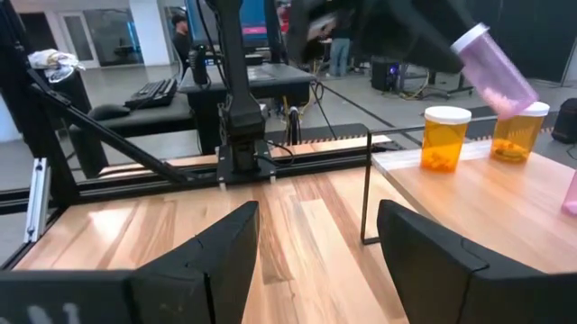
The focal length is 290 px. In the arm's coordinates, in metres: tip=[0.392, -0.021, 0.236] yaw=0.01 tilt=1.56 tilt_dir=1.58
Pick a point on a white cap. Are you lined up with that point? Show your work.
White cap: at (445, 115)
Where the gripper would land if lowered straight down: below the picture
Error right in the picture ≈ 0.150 m
Error up in the picture ≈ 0.208 m
Picture right, in the arm's axes = (cos(yaw), sin(yaw)) = (cos(0.01), sin(0.01)) = (1.000, 0.010)
Picture up, in the arm's axes = (-sin(yaw), cos(yaw)) = (-0.010, 1.000)
Move = error right × picture right + error up × picture up = 0.150 × (1.000, 0.010) + 0.208 × (-0.010, 1.000) = (0.148, 0.209) m
Target = tip + move = (0.392, -0.021) + (0.148, 0.209) = (0.540, 0.188) m
Length of the move = √(0.148² + 0.209²) = 0.256 m
Lined up (within 0.02 m)? 0.256 ≥ 0.02, so no
